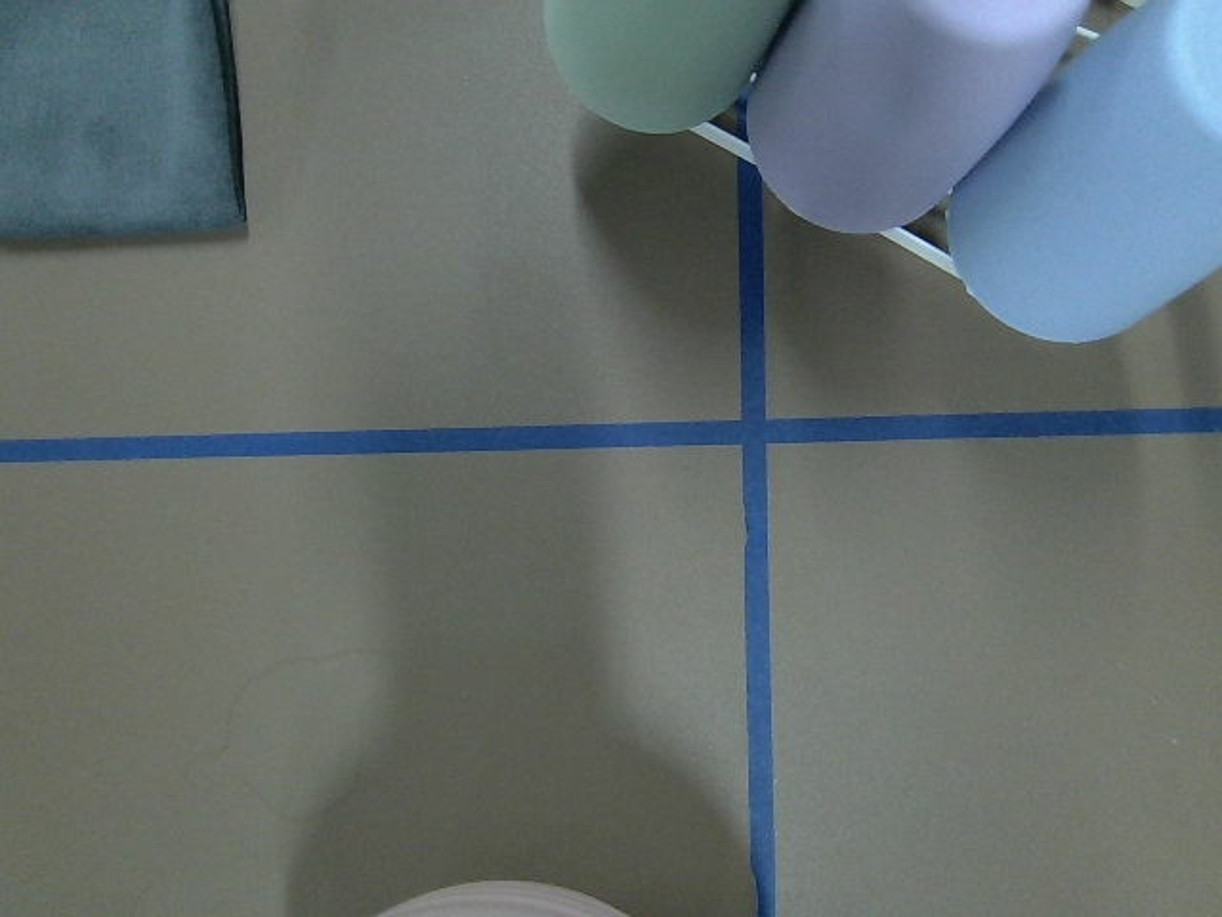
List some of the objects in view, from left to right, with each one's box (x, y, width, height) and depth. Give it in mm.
1. folded teal cloth: [0, 0, 244, 239], 379 mm
2. light green cup: [544, 0, 248, 134], 269 mm
3. white wire rack: [691, 27, 409, 250], 358 mm
4. light blue cup: [949, 0, 273, 342], 231 mm

